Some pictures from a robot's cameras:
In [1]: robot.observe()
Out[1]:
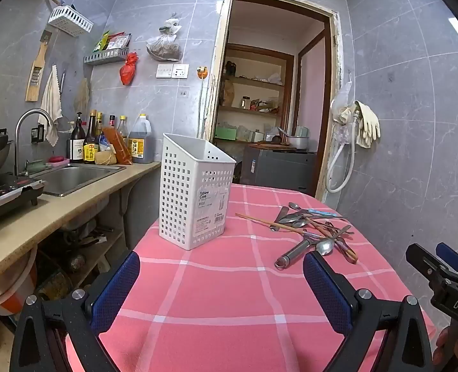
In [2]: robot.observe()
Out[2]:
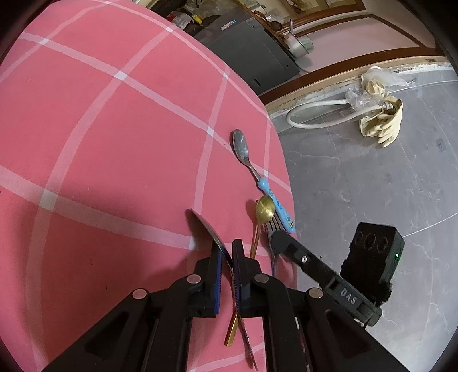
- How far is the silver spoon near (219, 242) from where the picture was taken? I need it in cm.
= 12.1
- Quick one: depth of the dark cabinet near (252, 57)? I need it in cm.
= 74.3
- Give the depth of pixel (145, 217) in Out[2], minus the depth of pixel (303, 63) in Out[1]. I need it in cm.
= -170.0
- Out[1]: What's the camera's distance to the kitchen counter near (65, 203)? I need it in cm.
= 34.5
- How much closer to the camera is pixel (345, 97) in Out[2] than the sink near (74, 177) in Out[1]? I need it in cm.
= 23.0
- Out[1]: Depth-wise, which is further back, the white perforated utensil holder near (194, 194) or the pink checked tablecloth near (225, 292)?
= white perforated utensil holder
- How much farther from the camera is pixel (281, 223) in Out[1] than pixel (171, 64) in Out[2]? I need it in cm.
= 31.9
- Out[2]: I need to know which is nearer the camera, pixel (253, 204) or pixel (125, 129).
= pixel (125, 129)
